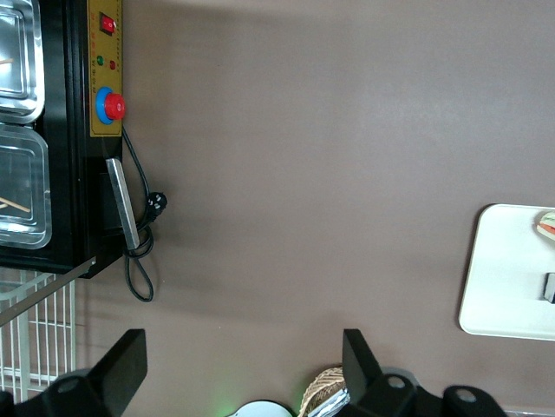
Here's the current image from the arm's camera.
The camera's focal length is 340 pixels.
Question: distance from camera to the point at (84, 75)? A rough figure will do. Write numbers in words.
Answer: Four hundred sixty-two millimetres.

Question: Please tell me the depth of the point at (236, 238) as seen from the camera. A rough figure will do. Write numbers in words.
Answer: Six hundred twenty-five millimetres.

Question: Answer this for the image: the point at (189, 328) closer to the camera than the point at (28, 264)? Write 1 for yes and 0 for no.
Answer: 0

